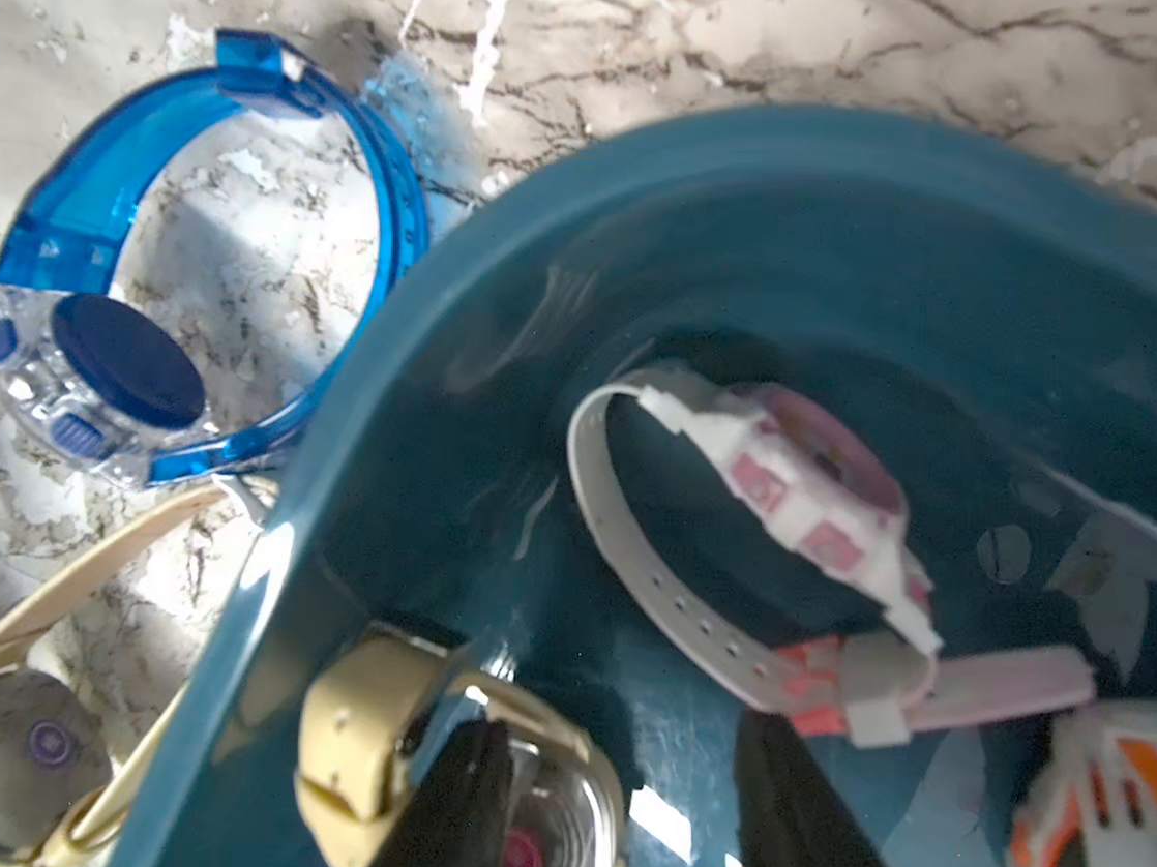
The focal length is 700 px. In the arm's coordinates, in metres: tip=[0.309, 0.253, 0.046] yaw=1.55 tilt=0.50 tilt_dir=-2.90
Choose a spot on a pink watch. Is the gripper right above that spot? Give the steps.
Pink watch: at (807, 494)
Going straight down, the gripper lands at: (630, 659)
Error right in the picture ≈ 0.028 m
Error up in the picture ≈ 0.035 m
Picture right, in the arm's axes = (cos(yaw), sin(yaw)) = (cos(1.55), sin(1.55)) = (0.021, 1.000)
Picture up, in the arm's axes = (-sin(yaw), cos(yaw)) = (-1.000, 0.021)
Move = error right × picture right + error up × picture up = 0.028 × (0.021, 1.000) + 0.035 × (-1.000, 0.021) = (-0.034, 0.029) m
Goal = tip + move = (0.309, 0.253) + (-0.034, 0.029) = (0.275, 0.282) m
Distance to move = √((-0.034)² + 0.029²) = 0.045 m
Lined up (within 0.02 m)? 0.045 ≥ 0.02, so no
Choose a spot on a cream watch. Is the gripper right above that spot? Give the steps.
Cream watch: at (364, 751)
Going straight down, the gripper lands at: (630, 659)
Error right in the picture ≈ -0.026 m
Error up in the picture ≈ 0.008 m (as if seen from straight overhead; perspective puts the point's pixel below the landing spot)
Picture right, in the arm's axes = (cos(yaw), sin(yaw)) = (cos(1.55), sin(1.55)) = (0.021, 1.000)
Picture up, in the arm's axes = (-sin(yaw), cos(yaw)) = (-1.000, 0.021)
Move = error right × picture right + error up × picture up = -0.026 × (0.021, 1.000) + 0.008 × (-1.000, 0.021) = (-0.009, -0.026) m
Goal = tip + move = (0.309, 0.253) + (-0.009, -0.026) = (0.300, 0.227) m
Distance to move = √((-0.009)² + (-0.026)²) = 0.028 m
Lined up (within 0.02 m)? 0.028 ≥ 0.02, so no
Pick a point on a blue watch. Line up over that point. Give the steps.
Blue watch: at (119, 354)
Going straight down, the gripper lands at: (630, 659)
Error right in the picture ≈ -0.091 m
Error up in the picture ≈ 0.053 m
Picture right, in the arm's axes = (cos(yaw), sin(yaw)) = (cos(1.55), sin(1.55)) = (0.021, 1.000)
Picture up, in the arm's axes = (-sin(yaw), cos(yaw)) = (-1.000, 0.021)
Move = error right × picture right + error up × picture up = -0.091 × (0.021, 1.000) + 0.053 × (-1.000, 0.021) = (-0.055, -0.090) m
Goal = tip + move = (0.309, 0.253) + (-0.055, -0.090) = (0.254, 0.163) m
Distance to move = √((-0.055)² + (-0.090)²) = 0.105 m
Lined up already (within 0.02 m)? 0.105 ≥ 0.02, so no
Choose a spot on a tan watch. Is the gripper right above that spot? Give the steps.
Tan watch: at (11, 751)
Going straight down, the gripper lands at: (630, 659)
Error right in the picture ≈ -0.118 m
Error up in the picture ≈ -0.018 m
Picture right, in the arm's axes = (cos(yaw), sin(yaw)) = (cos(1.55), sin(1.55)) = (0.021, 1.000)
Picture up, in the arm's axes = (-sin(yaw), cos(yaw)) = (-1.000, 0.021)
Move = error right × picture right + error up × picture up = -0.118 × (0.021, 1.000) + (-0.018) × (-1.000, 0.021) = (0.016, -0.118) m
Goal = tip + move = (0.309, 0.253) + (0.016, -0.118) = (0.325, 0.135) m
Distance to move = √(0.016² + (-0.118)²) = 0.119 m
Lined up (within 0.02 m)? 0.119 ≥ 0.02, so no
